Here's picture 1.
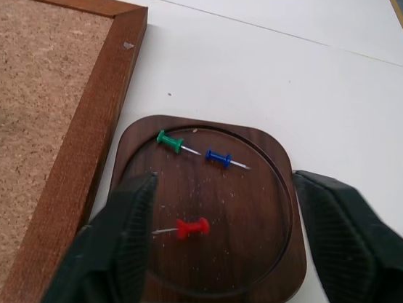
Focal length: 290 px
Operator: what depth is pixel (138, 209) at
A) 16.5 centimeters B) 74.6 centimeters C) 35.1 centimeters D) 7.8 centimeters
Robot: D)
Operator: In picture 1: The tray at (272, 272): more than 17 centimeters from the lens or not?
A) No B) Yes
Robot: A)
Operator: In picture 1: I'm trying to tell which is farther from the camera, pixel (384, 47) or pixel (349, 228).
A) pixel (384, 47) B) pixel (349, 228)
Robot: A)
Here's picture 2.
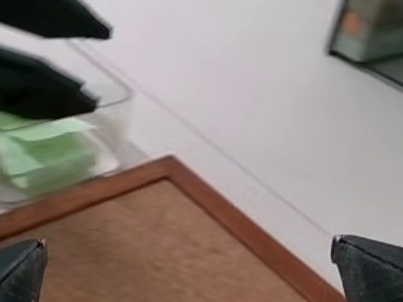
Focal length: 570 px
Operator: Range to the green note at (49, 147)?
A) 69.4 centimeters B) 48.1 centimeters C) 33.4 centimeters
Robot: C)
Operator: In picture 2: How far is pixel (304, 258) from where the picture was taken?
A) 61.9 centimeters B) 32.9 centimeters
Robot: B)
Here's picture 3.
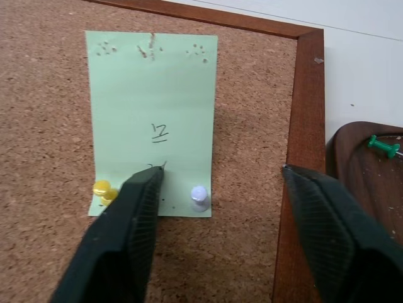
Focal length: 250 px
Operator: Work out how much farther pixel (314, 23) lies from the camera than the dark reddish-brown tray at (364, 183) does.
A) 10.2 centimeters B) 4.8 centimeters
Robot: A)
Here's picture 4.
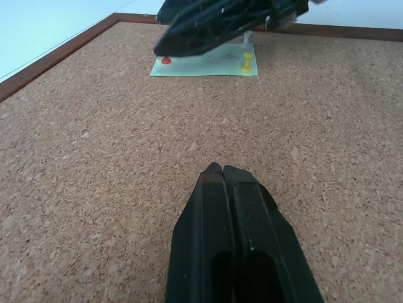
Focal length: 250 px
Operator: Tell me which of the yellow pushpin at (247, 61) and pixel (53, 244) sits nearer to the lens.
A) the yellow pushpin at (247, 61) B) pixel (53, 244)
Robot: B)
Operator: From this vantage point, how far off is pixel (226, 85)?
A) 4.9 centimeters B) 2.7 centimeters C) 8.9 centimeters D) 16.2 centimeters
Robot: D)
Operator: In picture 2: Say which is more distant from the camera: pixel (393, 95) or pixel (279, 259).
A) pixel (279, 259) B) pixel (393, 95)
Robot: B)
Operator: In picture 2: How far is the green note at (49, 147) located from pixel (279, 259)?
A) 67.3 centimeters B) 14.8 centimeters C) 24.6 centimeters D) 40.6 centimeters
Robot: B)
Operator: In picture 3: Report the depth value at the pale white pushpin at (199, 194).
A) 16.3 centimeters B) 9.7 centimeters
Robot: B)
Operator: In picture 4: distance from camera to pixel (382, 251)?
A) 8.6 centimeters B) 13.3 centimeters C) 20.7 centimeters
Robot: A)
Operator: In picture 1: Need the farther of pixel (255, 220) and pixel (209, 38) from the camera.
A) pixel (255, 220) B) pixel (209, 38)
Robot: B)
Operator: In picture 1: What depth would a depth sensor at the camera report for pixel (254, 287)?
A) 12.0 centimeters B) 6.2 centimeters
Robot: A)
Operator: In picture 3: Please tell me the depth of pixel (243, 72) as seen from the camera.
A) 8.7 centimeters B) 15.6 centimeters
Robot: B)
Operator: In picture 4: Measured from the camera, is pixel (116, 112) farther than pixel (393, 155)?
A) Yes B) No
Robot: A)
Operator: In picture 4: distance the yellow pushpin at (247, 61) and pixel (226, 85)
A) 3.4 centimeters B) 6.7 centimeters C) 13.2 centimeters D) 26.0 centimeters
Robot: A)
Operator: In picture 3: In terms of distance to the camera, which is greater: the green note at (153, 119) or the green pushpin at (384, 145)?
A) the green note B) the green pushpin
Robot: B)
